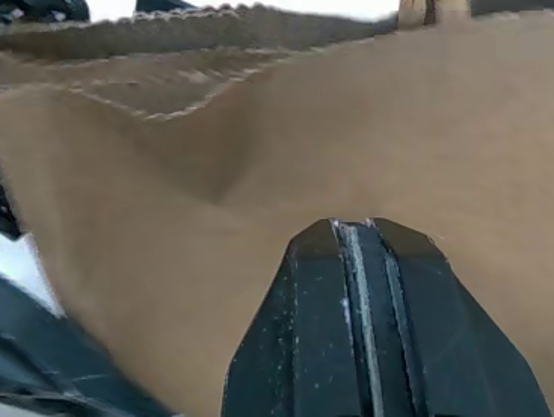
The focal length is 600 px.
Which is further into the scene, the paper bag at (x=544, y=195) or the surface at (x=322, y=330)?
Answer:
The paper bag at (x=544, y=195)
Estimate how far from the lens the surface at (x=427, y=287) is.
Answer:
About 70 mm
